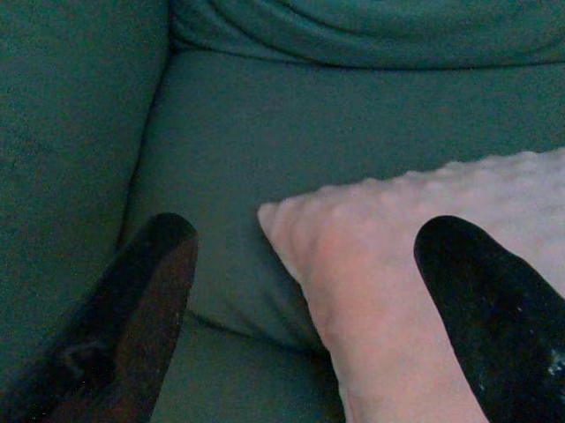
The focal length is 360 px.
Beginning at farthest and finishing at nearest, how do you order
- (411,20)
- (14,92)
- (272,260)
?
1. (411,20)
2. (272,260)
3. (14,92)

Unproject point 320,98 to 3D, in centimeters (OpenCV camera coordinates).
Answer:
(2.9, -9.7, 30.2)

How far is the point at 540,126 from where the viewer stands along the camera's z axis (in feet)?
0.995

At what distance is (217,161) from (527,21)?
0.305 metres

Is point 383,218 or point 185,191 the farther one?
point 185,191

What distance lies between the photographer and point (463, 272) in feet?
0.262

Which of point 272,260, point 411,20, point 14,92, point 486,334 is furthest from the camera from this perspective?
point 411,20

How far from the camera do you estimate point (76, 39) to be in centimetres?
19.6

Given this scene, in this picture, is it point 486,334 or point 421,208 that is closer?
point 486,334

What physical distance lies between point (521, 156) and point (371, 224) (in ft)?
0.354

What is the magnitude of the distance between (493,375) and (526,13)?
1.191ft

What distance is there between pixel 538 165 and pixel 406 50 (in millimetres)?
174

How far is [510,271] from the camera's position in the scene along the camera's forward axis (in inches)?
2.74

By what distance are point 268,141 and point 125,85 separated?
0.106 metres

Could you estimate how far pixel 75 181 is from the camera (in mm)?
187

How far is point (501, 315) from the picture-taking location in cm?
6.7

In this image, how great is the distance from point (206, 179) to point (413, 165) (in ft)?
0.510

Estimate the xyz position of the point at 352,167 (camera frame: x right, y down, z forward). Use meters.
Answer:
(0.050, -0.033, 0.266)

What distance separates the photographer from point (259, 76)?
0.309 meters

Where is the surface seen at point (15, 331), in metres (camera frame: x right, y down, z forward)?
(-0.116, 0.052, 0.151)

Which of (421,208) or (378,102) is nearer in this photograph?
(421,208)

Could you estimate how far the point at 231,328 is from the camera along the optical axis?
21.0 cm

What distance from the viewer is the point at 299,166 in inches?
10.36
